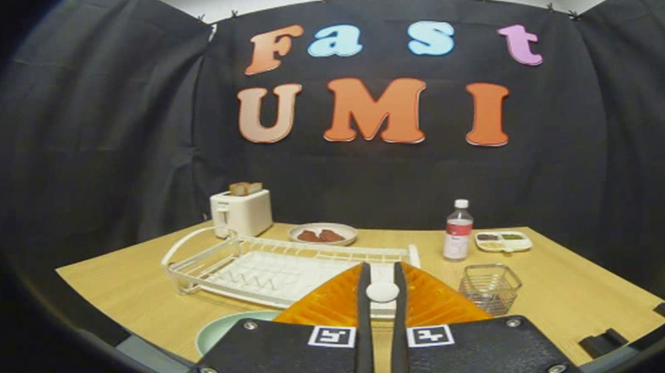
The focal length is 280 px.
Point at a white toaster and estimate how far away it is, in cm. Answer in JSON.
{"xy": [241, 212], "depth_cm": 68.0}
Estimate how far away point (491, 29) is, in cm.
90.8
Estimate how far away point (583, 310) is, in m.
0.29
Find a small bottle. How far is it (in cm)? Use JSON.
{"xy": [458, 223], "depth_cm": 58.2}
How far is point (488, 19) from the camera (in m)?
0.91
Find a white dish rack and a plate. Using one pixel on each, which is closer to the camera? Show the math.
White dish rack: pixel (263, 271), depth ~ 50.8 cm
Plate: pixel (342, 229), depth ~ 84.1 cm
Comparison: 50.8 < 84.1
Closer to the camera: white dish rack
